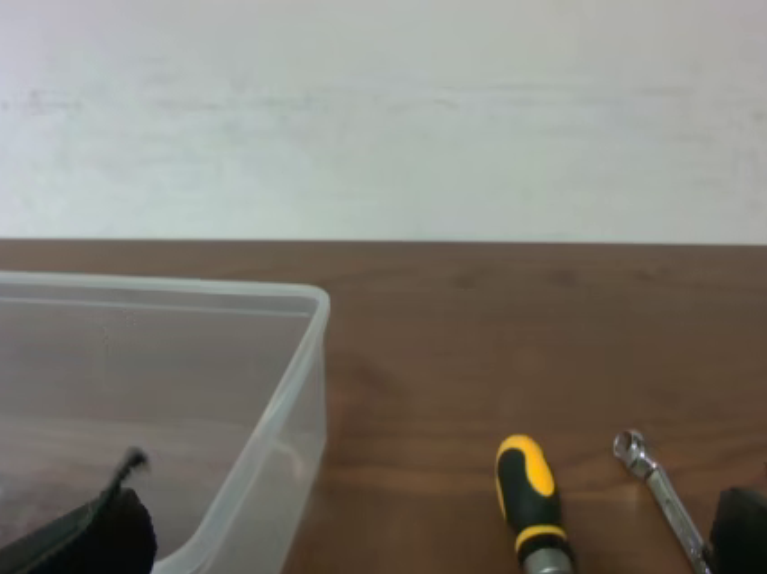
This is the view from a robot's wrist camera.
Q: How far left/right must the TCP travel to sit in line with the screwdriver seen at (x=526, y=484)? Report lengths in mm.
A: right 48 mm
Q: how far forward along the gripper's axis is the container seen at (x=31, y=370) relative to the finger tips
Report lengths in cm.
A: 21.9 cm
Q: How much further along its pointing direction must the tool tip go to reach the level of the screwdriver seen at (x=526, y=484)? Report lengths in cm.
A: 15.7 cm
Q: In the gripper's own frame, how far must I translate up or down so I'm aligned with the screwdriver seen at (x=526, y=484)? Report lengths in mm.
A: down 120 mm
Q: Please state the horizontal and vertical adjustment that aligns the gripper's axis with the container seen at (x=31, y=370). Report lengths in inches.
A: left 9.0 in, then down 3.7 in
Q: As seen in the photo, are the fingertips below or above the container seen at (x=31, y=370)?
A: below
